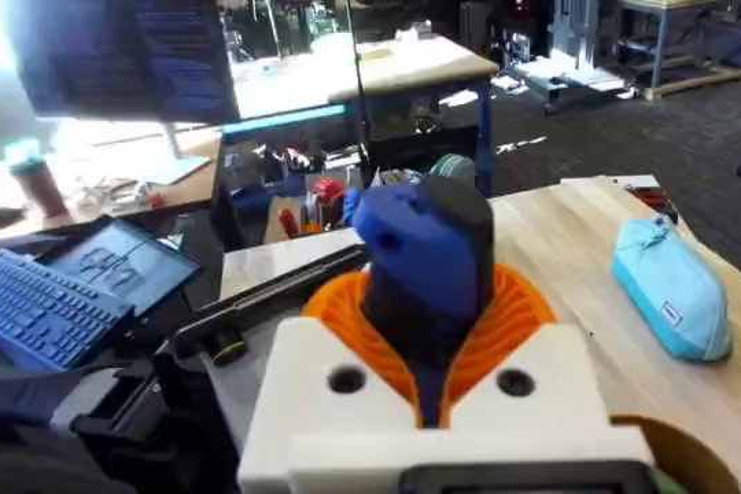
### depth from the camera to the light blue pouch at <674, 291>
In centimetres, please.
62.5 cm

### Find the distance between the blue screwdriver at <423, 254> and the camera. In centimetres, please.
13.9 cm

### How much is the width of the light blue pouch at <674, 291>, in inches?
4.2 in

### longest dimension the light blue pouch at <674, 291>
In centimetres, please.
23.1 cm

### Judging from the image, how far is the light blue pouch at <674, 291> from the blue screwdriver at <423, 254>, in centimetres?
58.6 cm

